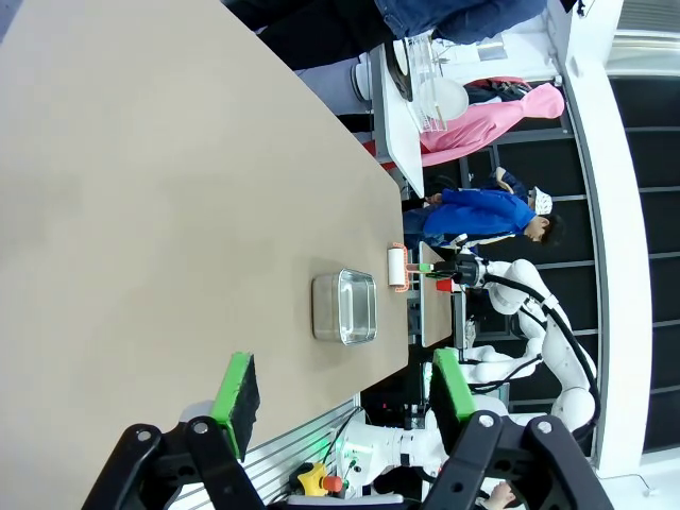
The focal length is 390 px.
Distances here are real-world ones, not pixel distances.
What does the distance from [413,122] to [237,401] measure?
178.6 cm

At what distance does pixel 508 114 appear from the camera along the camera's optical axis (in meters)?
1.957

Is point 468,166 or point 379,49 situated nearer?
point 379,49

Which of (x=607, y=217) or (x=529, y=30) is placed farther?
(x=529, y=30)

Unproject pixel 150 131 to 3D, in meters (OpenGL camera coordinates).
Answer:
(-0.189, 0.129, -0.338)

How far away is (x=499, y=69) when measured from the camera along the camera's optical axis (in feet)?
15.201

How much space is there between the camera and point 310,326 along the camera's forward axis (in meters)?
0.623

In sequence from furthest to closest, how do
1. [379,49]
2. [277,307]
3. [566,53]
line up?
[566,53] > [379,49] > [277,307]

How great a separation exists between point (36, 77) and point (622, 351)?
4.941m

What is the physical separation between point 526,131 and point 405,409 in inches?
165.29

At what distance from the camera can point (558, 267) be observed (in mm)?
4273

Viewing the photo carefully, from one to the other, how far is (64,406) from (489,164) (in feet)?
17.265

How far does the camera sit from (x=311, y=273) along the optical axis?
0.639 metres

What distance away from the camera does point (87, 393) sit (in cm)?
25.4

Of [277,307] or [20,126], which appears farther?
[277,307]

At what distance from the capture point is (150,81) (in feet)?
1.097

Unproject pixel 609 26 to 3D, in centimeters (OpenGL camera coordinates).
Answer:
(316.6, 275.9, -309.6)

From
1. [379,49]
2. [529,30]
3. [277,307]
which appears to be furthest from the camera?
[529,30]

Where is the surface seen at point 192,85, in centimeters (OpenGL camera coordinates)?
(-17.1, 20.5, -39.6)

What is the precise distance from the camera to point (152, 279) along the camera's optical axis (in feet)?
1.106

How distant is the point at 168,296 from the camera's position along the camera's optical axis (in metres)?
0.353

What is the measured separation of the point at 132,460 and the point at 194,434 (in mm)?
21

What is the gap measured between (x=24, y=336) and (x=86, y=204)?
120 millimetres
